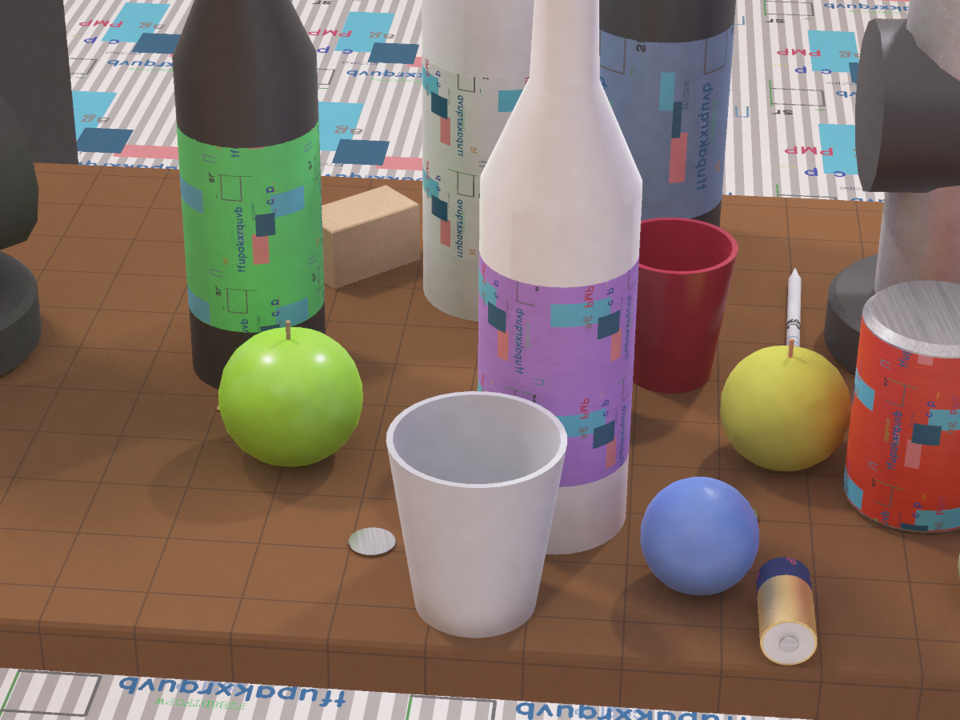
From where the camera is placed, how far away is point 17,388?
1.20 meters

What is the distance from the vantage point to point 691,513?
1005 mm

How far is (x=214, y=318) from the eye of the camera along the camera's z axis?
1176 millimetres

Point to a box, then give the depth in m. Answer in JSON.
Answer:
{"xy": [369, 235], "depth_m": 1.300}

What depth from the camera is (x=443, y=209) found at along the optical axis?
1244 mm

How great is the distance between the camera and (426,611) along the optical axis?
3.312 feet

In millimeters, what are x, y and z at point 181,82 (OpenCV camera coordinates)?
(-155, -144, 1118)

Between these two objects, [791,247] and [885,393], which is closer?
[885,393]

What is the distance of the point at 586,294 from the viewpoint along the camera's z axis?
0.99 metres

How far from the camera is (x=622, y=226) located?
98.7cm

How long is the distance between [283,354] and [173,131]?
219.0cm

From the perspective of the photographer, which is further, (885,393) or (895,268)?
(895,268)

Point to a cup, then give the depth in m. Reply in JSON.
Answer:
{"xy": [680, 302], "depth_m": 1.161}

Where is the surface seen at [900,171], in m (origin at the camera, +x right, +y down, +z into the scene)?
(0.223, -0.100, 1.142)

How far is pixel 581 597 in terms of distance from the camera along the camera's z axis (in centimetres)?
103.4

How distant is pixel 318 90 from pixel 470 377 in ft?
7.27

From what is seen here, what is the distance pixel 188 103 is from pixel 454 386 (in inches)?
8.63

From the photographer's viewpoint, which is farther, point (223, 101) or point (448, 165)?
point (448, 165)

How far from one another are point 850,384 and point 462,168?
0.823ft
